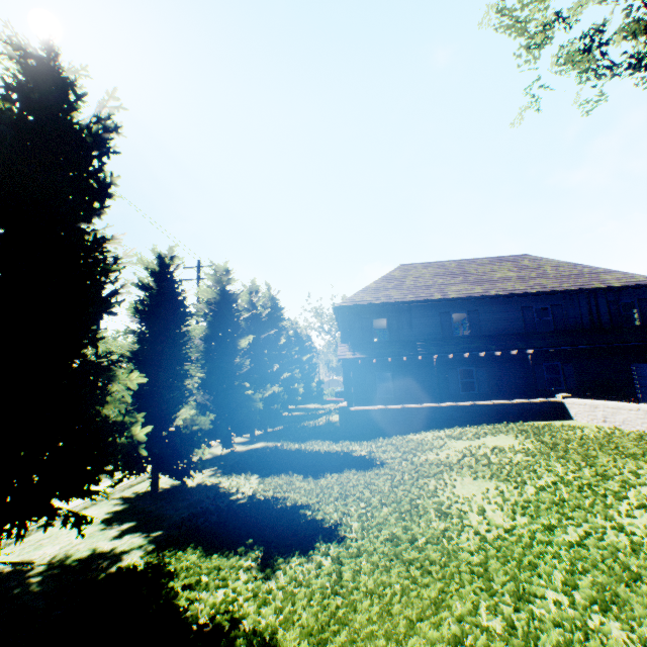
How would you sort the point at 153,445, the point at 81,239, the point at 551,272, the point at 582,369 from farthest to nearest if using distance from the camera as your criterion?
the point at 551,272, the point at 582,369, the point at 153,445, the point at 81,239

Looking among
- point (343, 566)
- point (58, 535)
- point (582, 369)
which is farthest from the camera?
point (582, 369)

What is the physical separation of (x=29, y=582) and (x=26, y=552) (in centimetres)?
177

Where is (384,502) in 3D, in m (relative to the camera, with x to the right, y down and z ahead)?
(1.28, 3.76, 6.79)

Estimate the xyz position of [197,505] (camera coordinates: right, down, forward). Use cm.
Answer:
(-385, 558, 989)

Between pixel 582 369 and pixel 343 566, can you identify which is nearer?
pixel 343 566

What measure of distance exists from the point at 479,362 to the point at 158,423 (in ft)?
58.1

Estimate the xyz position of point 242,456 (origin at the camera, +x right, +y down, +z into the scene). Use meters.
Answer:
(-4.01, 6.55, 15.94)

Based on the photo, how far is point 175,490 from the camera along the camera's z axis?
1166 centimetres

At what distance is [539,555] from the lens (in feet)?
13.6

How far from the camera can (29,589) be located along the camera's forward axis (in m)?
6.07

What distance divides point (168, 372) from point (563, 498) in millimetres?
12091

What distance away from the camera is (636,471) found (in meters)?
6.82

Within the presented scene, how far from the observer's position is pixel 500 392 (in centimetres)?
1955

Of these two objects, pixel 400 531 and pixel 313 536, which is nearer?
pixel 400 531

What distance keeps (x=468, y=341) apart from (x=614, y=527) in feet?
52.5

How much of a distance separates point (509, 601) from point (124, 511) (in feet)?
35.1

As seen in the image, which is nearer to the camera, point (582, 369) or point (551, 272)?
point (582, 369)

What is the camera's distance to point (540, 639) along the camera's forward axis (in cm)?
282

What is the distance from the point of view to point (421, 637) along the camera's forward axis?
10.4 feet

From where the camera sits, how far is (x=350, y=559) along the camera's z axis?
191 inches

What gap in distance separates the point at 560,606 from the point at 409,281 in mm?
21499

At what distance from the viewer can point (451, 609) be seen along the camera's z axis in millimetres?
3393
